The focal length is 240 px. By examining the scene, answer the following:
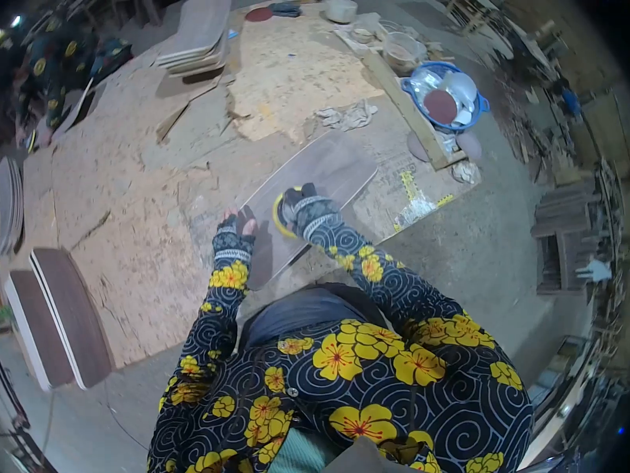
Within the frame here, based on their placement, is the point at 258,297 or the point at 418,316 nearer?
the point at 418,316

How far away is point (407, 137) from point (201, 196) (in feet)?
2.187

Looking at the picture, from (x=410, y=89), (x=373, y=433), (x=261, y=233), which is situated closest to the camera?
(x=373, y=433)

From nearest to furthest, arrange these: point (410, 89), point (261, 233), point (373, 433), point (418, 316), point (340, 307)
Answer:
point (373, 433) < point (418, 316) < point (340, 307) < point (261, 233) < point (410, 89)

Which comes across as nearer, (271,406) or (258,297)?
(271,406)

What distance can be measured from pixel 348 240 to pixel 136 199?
63.5cm

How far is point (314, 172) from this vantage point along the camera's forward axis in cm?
58.8

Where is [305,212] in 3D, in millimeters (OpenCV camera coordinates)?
(-17, -45, 458)

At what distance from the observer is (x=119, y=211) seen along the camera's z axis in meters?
0.578

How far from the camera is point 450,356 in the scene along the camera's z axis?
0.202 meters

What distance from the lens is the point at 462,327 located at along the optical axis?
248 millimetres

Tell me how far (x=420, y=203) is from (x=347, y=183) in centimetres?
26.4

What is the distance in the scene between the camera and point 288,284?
62.8cm

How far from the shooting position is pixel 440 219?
61.83 inches

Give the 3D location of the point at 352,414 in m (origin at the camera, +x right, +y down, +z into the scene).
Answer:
(0.039, 0.164, 0.180)

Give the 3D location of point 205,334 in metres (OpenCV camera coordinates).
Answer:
(-0.190, 0.172, 0.370)

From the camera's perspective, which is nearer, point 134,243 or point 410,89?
point 134,243

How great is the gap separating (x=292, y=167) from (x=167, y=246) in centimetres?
41.4

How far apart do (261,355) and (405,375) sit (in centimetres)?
18.3

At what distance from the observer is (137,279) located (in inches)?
22.58

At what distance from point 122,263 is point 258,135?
0.573 metres

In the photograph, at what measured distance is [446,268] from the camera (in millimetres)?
1555

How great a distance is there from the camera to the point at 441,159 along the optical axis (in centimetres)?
66.7
